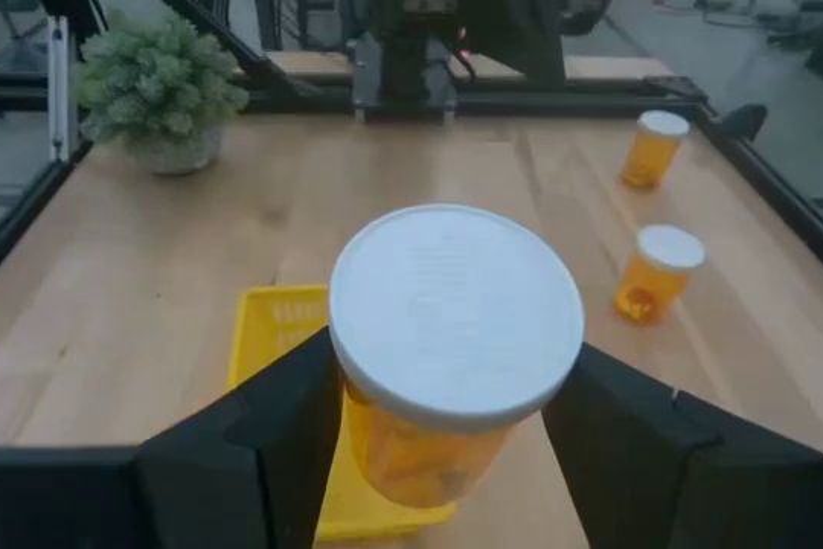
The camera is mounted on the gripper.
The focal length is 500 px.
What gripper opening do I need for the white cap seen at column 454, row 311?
4.2 centimeters
